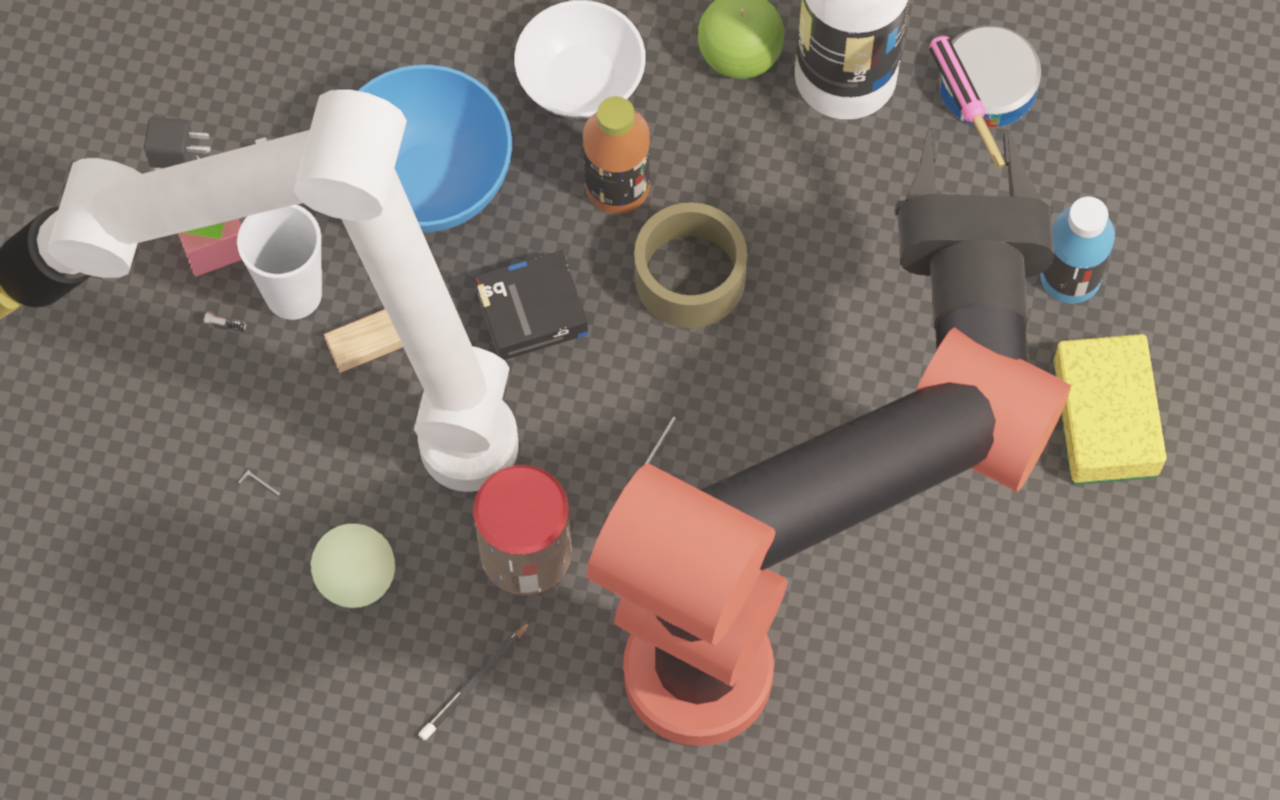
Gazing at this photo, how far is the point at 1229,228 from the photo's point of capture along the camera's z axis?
2.667 m

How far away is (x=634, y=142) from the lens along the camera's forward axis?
2.581 meters

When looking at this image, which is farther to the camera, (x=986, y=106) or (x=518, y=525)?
(x=986, y=106)

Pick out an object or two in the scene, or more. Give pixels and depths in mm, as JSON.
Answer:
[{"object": "screwdriver", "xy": [964, 92], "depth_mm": 2488}]

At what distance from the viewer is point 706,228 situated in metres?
2.646

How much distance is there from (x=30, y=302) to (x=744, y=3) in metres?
0.667

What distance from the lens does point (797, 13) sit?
274.6 centimetres

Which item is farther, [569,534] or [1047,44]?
[1047,44]

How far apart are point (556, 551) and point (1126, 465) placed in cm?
46.8

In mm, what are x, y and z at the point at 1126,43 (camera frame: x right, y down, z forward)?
(421, -309, 2733)

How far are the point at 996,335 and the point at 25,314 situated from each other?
0.830 meters

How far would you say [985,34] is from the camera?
269.7 cm

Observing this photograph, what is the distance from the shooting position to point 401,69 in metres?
2.658

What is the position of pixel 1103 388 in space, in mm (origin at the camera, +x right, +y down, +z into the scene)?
(377, -9, 2569)

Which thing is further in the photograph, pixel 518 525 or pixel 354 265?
pixel 354 265

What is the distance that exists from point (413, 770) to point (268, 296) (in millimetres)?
411

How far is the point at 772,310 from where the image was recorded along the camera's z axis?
264.1 cm

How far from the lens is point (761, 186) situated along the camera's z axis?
2.684 metres
